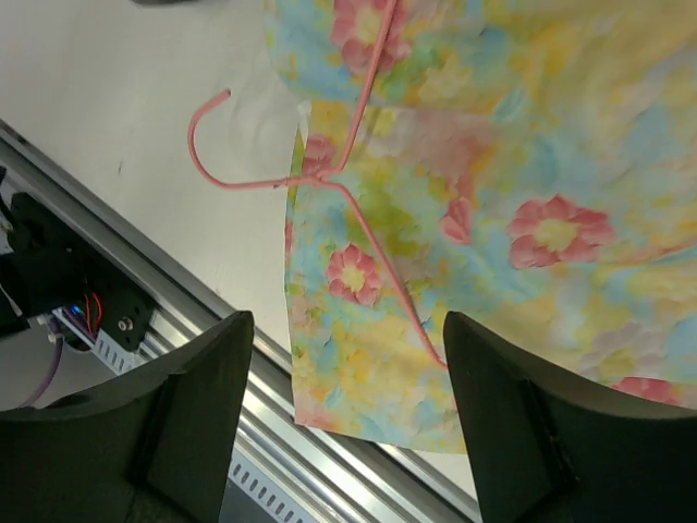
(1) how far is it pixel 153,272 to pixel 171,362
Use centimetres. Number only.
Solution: 32.7
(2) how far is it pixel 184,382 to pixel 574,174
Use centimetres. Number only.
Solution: 18.2
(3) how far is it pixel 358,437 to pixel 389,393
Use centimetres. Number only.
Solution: 5.0
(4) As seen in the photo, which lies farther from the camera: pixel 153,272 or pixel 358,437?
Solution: pixel 153,272
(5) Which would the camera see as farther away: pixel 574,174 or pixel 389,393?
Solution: pixel 389,393
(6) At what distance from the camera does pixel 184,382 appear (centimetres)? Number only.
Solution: 8.9
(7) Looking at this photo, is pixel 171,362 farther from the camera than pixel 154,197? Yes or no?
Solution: No.
